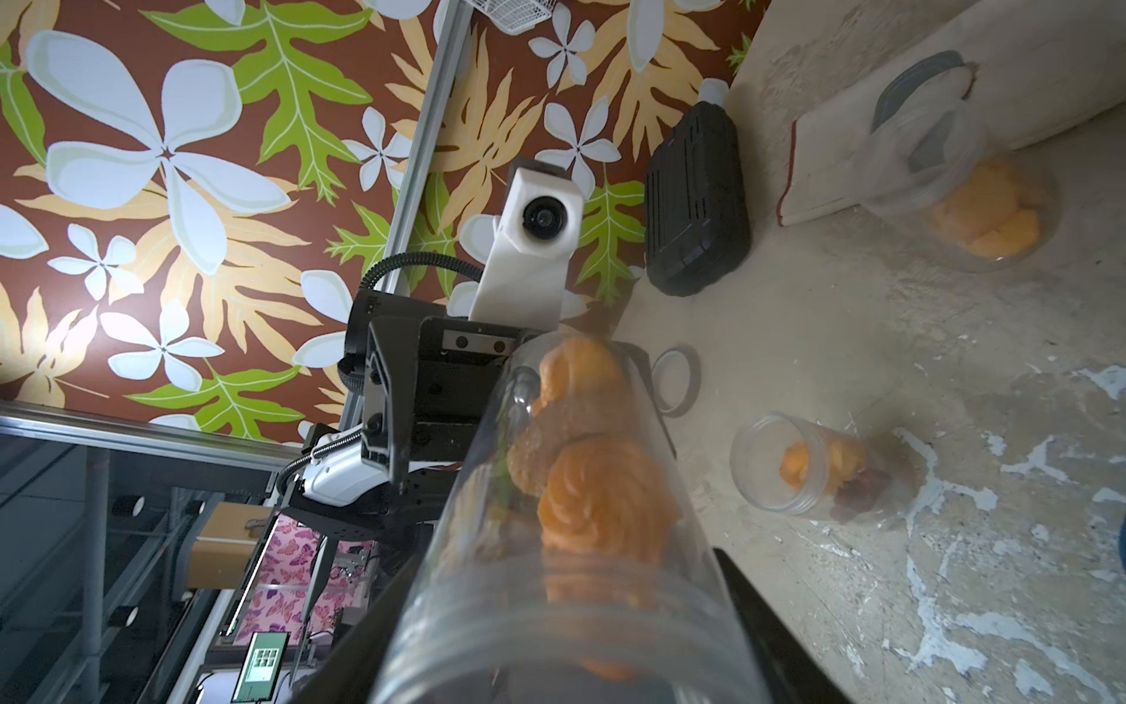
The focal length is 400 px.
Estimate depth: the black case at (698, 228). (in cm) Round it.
Looks like 49cm.

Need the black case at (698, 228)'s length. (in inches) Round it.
About 10in, I think.

